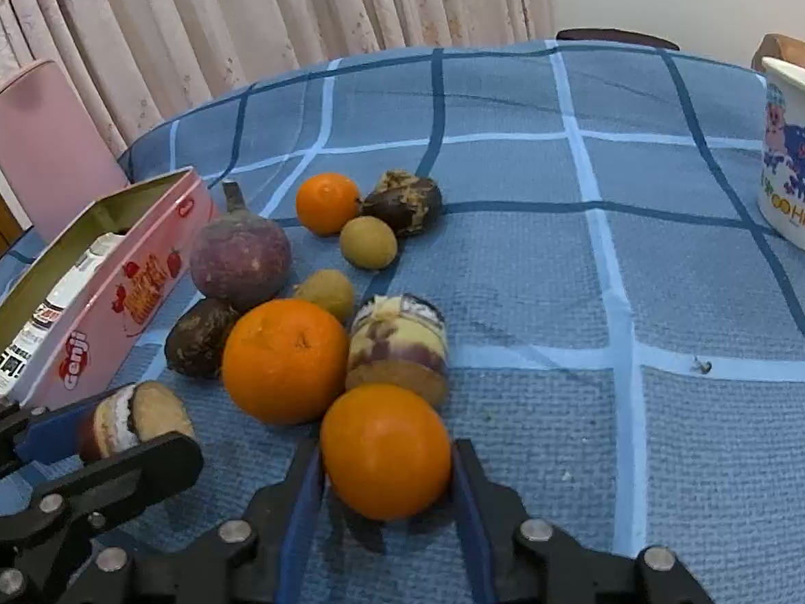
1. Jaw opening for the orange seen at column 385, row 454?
3.5 centimeters
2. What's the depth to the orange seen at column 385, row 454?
10.1 centimeters
